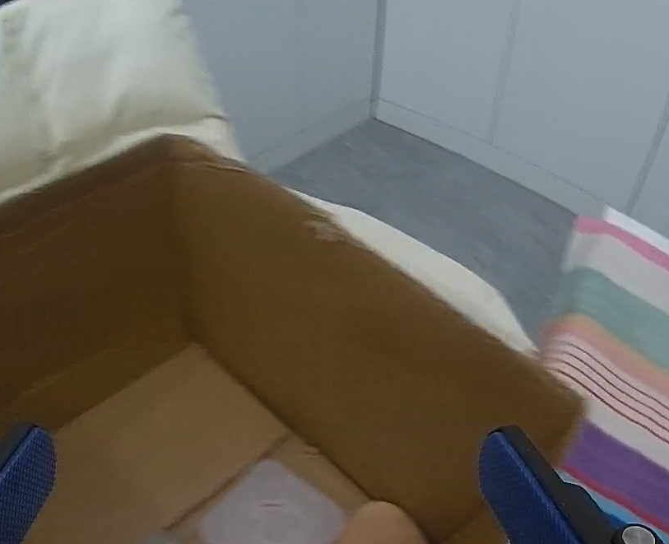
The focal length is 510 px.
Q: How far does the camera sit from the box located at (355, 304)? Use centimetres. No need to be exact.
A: Its depth is about 27 centimetres.
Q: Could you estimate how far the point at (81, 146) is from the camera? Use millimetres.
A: 432 millimetres.
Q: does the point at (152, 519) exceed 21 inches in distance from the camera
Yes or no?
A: no
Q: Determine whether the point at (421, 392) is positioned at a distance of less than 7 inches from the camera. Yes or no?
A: no
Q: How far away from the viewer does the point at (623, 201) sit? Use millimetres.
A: I'd say 1262 millimetres.
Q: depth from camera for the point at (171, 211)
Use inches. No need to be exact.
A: That's 14 inches.
